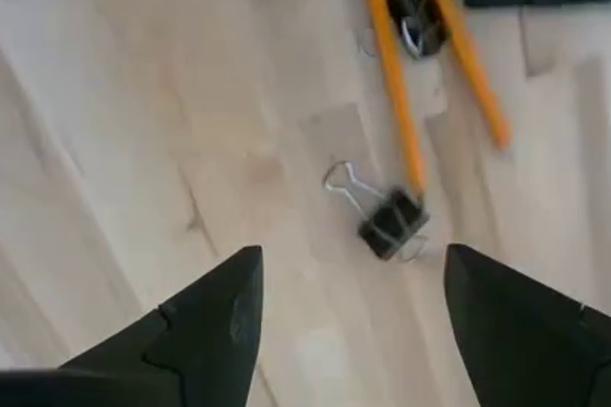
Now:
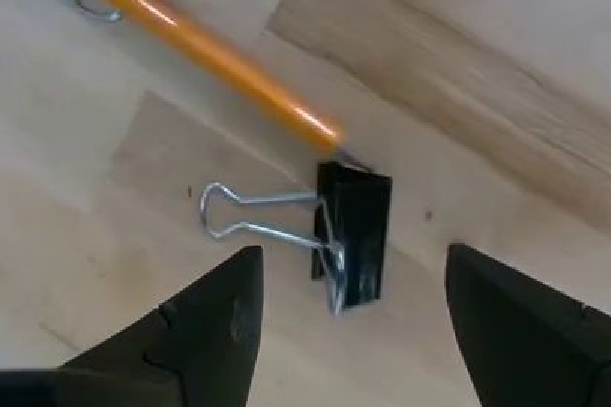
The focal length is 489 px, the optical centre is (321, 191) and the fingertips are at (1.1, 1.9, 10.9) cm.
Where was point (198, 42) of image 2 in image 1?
[402, 102]
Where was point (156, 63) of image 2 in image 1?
[370, 95]
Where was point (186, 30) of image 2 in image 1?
[401, 93]
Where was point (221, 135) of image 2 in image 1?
[368, 145]
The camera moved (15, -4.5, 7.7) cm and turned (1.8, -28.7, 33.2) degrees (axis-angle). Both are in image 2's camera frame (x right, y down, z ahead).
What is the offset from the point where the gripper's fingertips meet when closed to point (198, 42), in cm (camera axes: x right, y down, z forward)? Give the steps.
In image 1: (402, 102)
Lens distortion: small
With the camera's turn undone = (402, 102) rotated by (-1.8, 28.7, -33.2) degrees = (606, -14)
Disparity in x = 606 - 198 = 408 px
Pixels from centre = 606 - 321 = 285 px
Depth = (focal length * move right - pixels from centre * move ahead) / disparity = (489 * 15 - 285 * 7.7) / 408 = (7335 - 2194.5) / 408 = 5140.5 / 408 = 12.6 cm
Right of the camera = (x - centre x) * depth / focal length = (198 - 321) * 12.6 / 489 = -3.2 cm
Down from the camera = (y - centre y) * depth / focal length = (42 - 191) * 12.6 / 489 = -3.8 cm
From the fingertips = (right, down, depth) - fingertips = (-3.2, -3.8, 12.6) - (1.1, 1.9, 10.9) = (-4.3, -5.7, 1.7) cm
Between the fingers? no
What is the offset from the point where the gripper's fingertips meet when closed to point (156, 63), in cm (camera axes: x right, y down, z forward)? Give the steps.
In image 1: (370, 95)
Lens distortion: small
With the camera's turn undone = (370, 95) rotated by (-1.8, 28.7, -33.2) degrees = (565, 6)
Disparity in x = 565 - 156 = 409 px
Pixels from centre = 565 - 321 = 244 px
Depth = (focal length * move right - pixels from centre * move ahead) / disparity = (489 * 15 - 244 * 7.7) / 409 = (7335 - 1878.8) / 409 = 5456.2 / 409 = 13.3 cm
Right of the camera = (x - centre x) * depth / focal length = (156 - 321) * 13.3 / 489 = -4.5 cm
Down from the camera = (y - centre y) * depth / focal length = (63 - 191) * 13.3 / 489 = -3.5 cm
From the fingertips = (right, down, depth) - fingertips = (-4.5, -3.5, 13.3) - (1.1, 1.9, 10.9) = (-5.6, -5.4, 2.4) cm
Between the fingers? no
